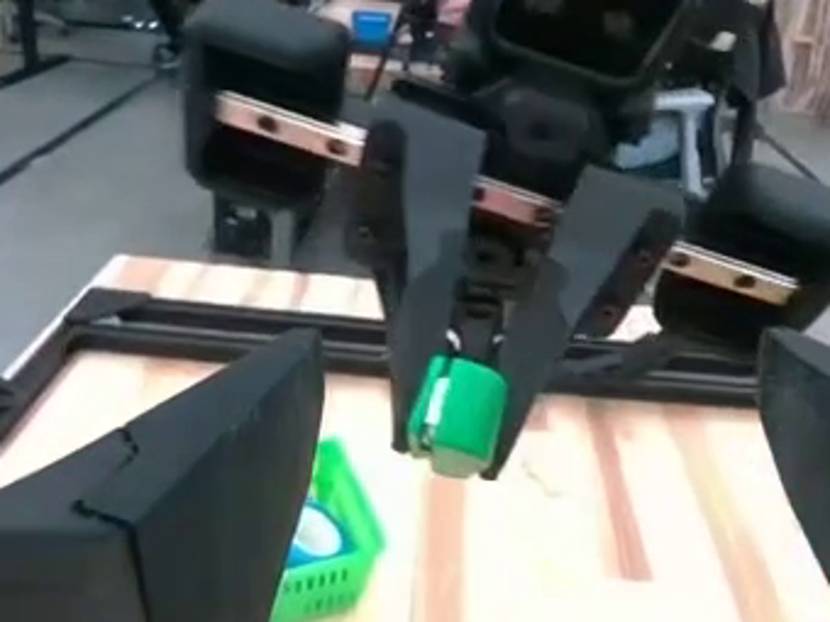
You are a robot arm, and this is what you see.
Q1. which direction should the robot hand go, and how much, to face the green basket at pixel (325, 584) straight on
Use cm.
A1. 10.0 left, then 31.1 down

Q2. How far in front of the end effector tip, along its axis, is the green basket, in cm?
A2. 27.6

